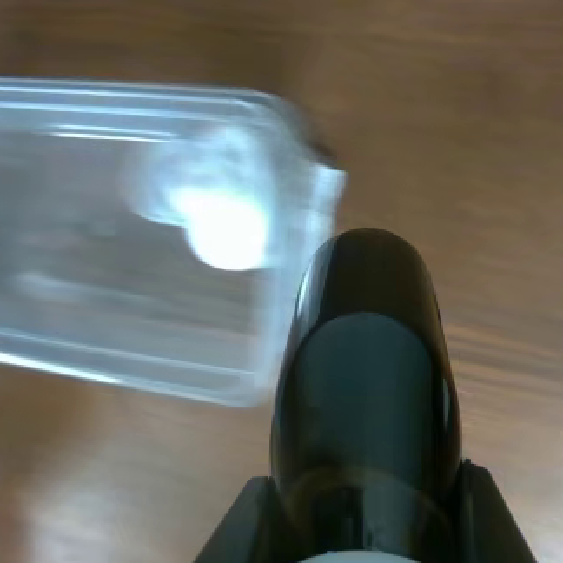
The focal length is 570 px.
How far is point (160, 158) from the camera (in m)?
0.353
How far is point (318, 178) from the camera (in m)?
0.327
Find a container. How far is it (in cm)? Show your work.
Position in the image: (68, 226)
Opposite edges: (50, 371), (64, 83)
Size in pixels = √((64 - 50)² + (371 - 83)²) = 288 px
Real size ≈ 19.5 cm
Depth = focal length × real size / size in pixels = 570 × 19.5 / 288 = 38.6 cm
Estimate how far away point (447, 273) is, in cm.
31.3
